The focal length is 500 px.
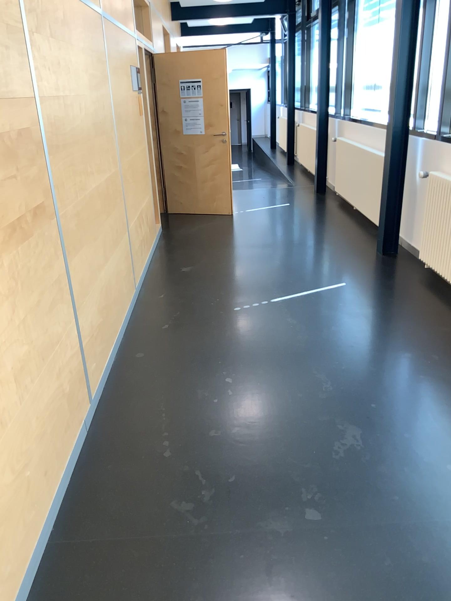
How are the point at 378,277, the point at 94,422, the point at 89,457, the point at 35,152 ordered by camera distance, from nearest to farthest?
the point at 35,152
the point at 89,457
the point at 94,422
the point at 378,277

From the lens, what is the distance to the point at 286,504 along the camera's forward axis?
199cm

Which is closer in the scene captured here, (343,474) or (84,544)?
(84,544)

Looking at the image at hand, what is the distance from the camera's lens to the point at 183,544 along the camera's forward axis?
6.02 feet

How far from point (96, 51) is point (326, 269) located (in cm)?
257

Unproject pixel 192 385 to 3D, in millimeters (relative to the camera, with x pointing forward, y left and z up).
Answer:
(2840, 182, -520)

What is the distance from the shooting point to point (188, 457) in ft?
7.48

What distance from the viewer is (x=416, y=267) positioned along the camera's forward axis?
4.48m

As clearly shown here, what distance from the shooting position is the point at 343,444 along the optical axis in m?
2.31

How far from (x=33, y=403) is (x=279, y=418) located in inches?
48.4

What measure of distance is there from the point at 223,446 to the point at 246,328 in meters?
1.23

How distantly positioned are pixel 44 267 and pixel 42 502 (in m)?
0.90

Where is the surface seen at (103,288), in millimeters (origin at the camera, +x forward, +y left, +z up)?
(2982, 725, 31)

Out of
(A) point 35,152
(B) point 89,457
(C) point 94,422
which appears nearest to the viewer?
(A) point 35,152

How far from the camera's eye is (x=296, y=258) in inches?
190

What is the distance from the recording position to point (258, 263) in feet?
15.6

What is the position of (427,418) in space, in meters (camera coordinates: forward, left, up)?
(2.44, -1.00, -0.61)

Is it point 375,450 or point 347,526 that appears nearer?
point 347,526

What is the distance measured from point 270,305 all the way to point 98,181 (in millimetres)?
1591

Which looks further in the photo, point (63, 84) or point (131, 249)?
point (131, 249)

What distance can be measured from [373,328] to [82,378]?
6.45 feet

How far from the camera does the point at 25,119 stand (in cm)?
183

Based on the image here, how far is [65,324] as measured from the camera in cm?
221
